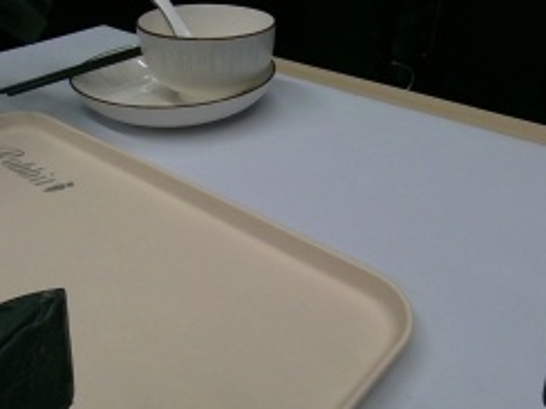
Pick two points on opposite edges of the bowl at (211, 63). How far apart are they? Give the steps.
Physical span ~ 10.5 cm
Edge pixels: (142, 50), (271, 50)
Span in pixels = 271 - 142 = 129 px
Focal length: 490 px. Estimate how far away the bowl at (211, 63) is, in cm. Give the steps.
Distance from the camera = focal length * physical span / span in pixels = 490 * 10.5 / 129 = 39.9 cm
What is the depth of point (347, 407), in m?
0.192
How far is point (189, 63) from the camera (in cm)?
38.0
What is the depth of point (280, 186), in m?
0.335
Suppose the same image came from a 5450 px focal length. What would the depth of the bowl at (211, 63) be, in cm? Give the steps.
Distance from the camera = focal length * physical span / span in pixels = 5450 * 10.5 / 129 = 443.6 cm
